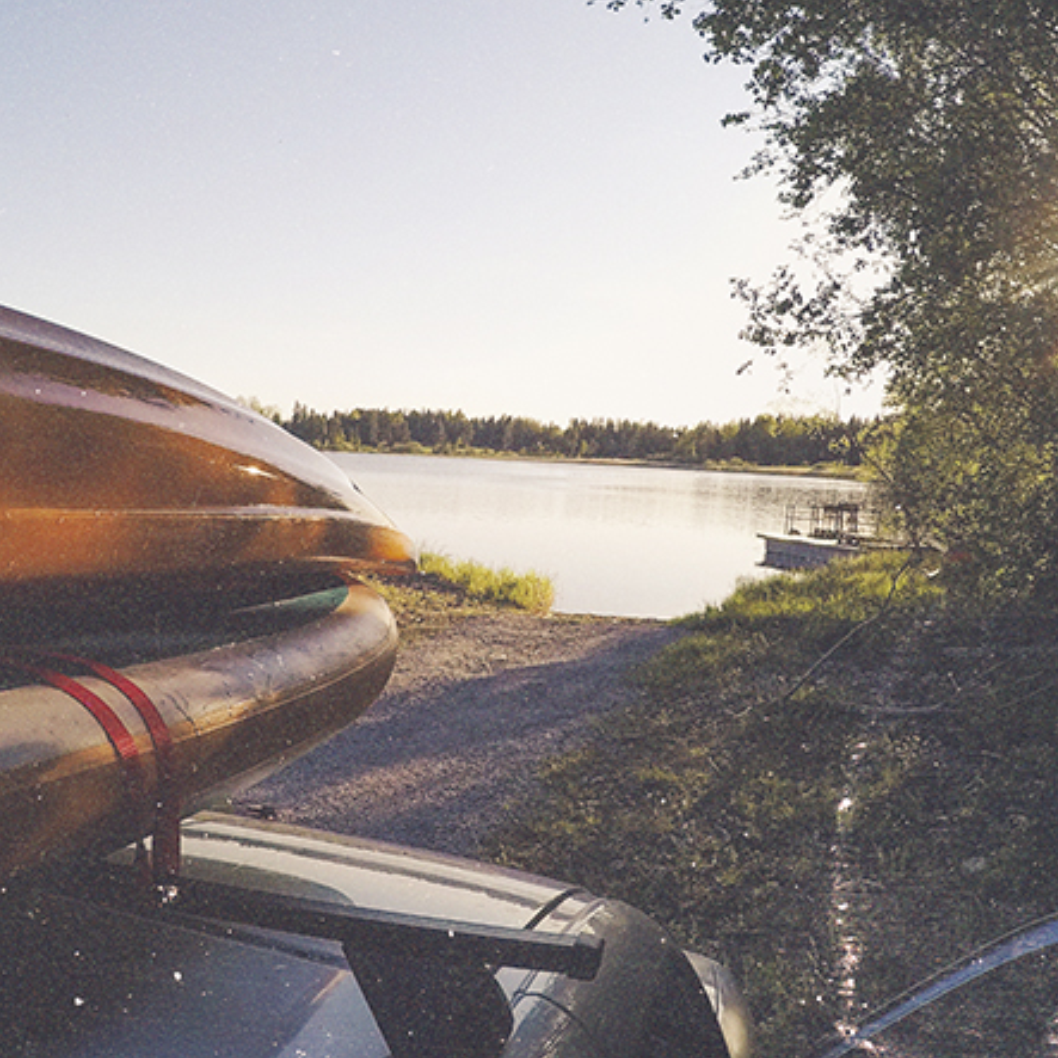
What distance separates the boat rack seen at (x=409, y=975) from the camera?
About 1.622 m
